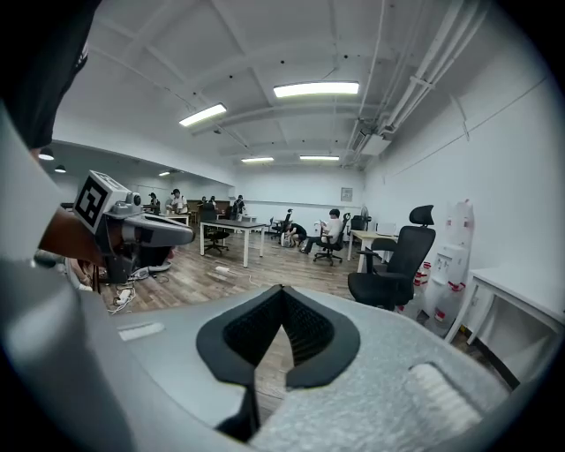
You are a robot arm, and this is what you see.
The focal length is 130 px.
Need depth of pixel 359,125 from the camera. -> Around 239 cm
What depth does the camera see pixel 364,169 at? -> Around 445 cm
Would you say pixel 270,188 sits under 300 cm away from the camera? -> Nope
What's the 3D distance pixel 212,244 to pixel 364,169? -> Around 565 cm
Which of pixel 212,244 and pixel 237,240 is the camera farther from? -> Pixel 237,240
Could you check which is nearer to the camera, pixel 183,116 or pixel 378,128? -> Pixel 378,128
